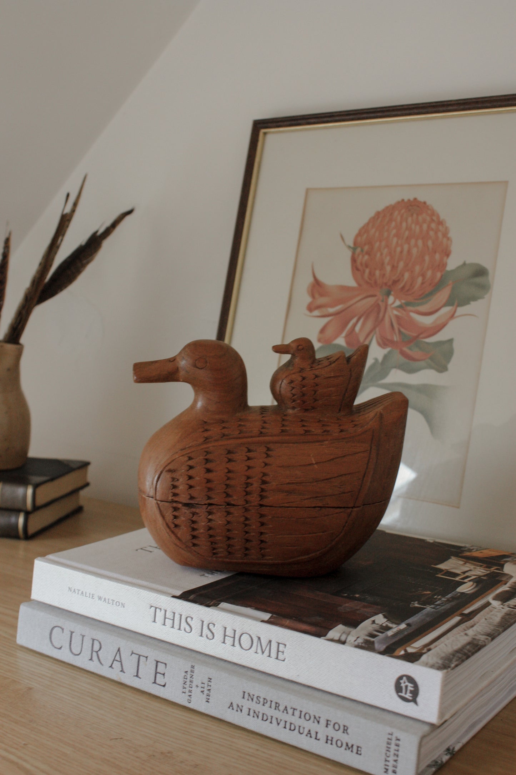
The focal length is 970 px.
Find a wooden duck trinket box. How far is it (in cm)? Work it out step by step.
Pixel: (270, 462)
Edges: (140, 483), (402, 441)
Span in the image = sqrt((402 - 140)^2 + (483 - 441)^2) = 265 px
Actual span ≈ 16.1 cm
Depth = focal length * actual span / span in the image = 970 * 16.1 / 265 = 58.9 cm
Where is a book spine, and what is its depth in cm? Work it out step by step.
Pixel: (239, 638)
Edges: (35, 576), (437, 700)
Span in the image = sqrt((437 - 35)^2 + (700 - 576)^2) = 421 px
Actual span ≈ 23.3 cm
Depth = focal length * actual span / span in the image = 970 * 23.3 / 421 = 53.7 cm
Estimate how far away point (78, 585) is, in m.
0.589
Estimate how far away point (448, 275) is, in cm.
80.0
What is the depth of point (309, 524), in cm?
58.2
